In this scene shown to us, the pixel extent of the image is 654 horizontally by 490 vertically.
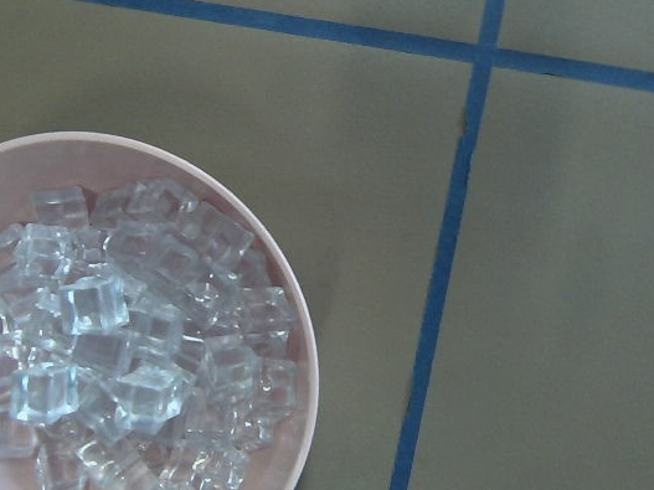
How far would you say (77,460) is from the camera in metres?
0.287

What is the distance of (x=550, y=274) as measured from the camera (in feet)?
1.045

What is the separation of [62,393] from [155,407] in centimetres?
4.5

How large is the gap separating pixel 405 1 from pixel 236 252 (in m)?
0.168

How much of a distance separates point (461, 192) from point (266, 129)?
114mm

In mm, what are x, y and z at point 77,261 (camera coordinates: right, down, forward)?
(-122, 8, 276)

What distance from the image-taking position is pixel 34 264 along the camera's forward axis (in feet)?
0.903

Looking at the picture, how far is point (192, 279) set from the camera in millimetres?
275

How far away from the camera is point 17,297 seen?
0.916ft

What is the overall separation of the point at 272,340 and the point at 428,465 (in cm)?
12.5

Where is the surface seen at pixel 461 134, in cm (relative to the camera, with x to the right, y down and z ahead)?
(7.3, -6.1, 31.8)

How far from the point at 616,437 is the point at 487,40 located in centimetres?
22.9

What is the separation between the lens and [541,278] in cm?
31.9

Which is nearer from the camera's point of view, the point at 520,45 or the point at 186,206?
the point at 186,206

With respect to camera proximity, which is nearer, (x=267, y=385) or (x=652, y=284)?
(x=267, y=385)

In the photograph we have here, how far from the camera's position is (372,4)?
318mm

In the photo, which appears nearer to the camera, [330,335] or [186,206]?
[186,206]

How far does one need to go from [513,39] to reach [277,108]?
0.133 meters

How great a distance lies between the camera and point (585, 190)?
31.6cm

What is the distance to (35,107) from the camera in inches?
13.05

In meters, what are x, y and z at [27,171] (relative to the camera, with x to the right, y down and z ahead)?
(-0.138, -0.034, 0.259)
